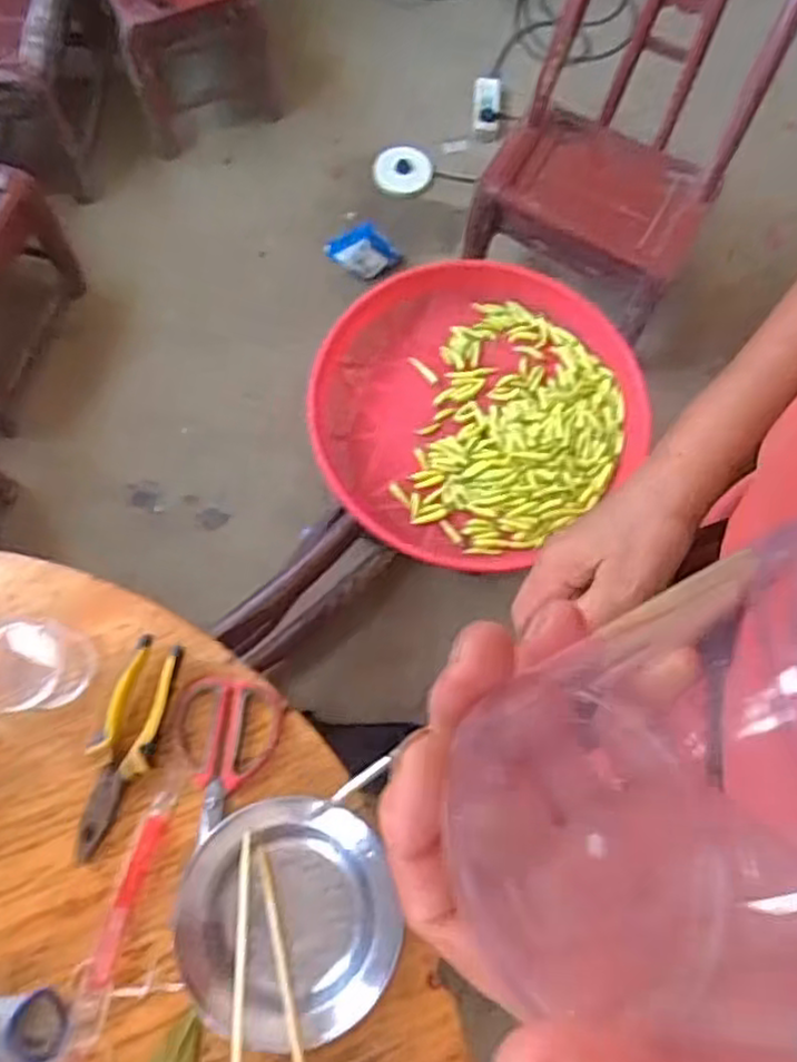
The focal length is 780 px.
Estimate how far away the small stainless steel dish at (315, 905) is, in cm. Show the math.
Opposite edges: (285, 796), (285, 1053)
True size across the view ≈ 22.1 cm
Apparent size = 1053 - 796 = 257 px
Distance from the camera = focal length · true size / apparent size = 780 · 22.1 / 257 = 67.1 cm
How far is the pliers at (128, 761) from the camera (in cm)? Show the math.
Opposite edges: (172, 646), (92, 857)
True size across the view ≈ 20.9 cm
Apparent size = √((172 - 92)² + (857 - 646)²) = 226 px
Distance from the camera = focal length · true size / apparent size = 780 · 20.9 / 226 = 72.1 cm
